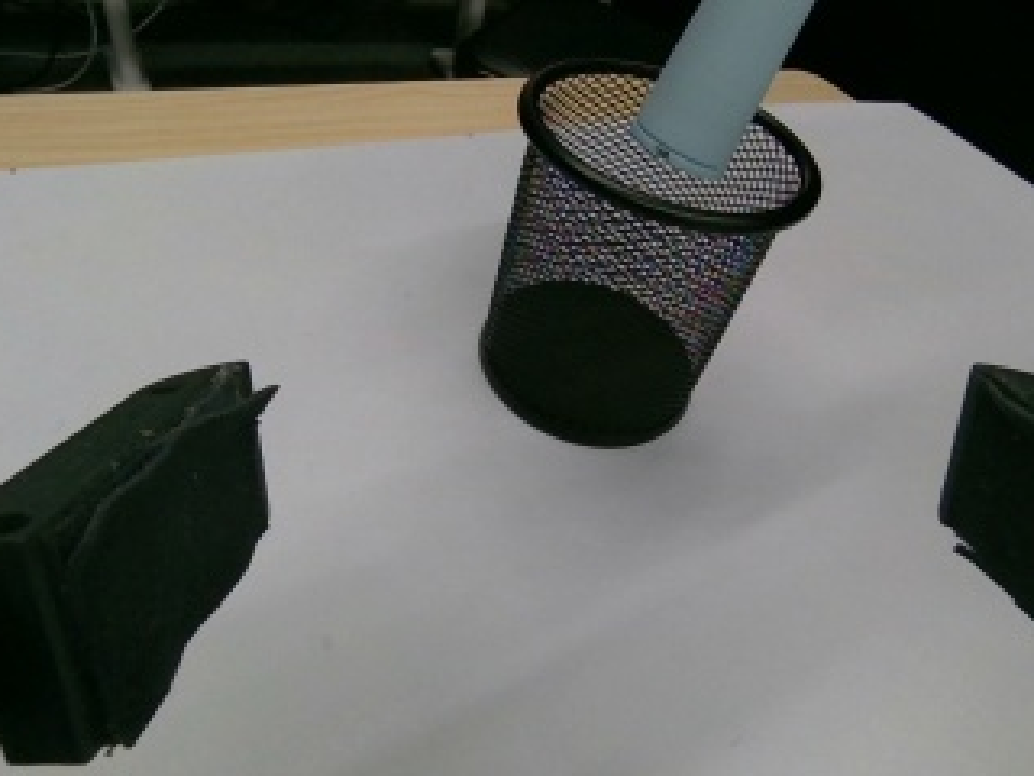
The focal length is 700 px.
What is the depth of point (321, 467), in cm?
21.6
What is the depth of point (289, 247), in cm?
28.0
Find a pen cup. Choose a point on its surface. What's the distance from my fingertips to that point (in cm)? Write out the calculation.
Where the fingertips would meet: pixel (621, 400), depth ≈ 11.2 cm
Pen cup: pixel (638, 244), depth ≈ 18.4 cm
Forward = object depth - fingertip depth = 18.4 - 11.2 = 7.2 cm
Right of the fingertips ≈ 1.1 cm
Down from the fingertips ≈ -4.0 cm
Total distance = sqrt(forward^2 + right^2 + down^2) = sqrt(7.2^2 + 1.1^2 + (-4.0)^2) = 8.3 cm
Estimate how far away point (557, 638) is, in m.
0.197
